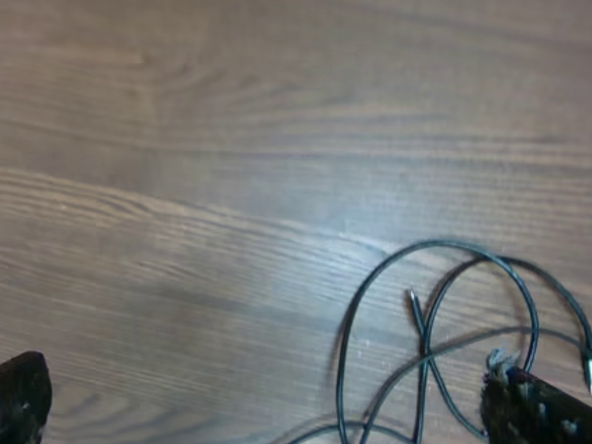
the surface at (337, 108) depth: 38.8 cm
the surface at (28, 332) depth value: 34.3 cm
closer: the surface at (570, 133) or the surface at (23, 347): the surface at (23, 347)
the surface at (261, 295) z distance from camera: 36.0 cm
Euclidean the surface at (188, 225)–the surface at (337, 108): 16.2 cm
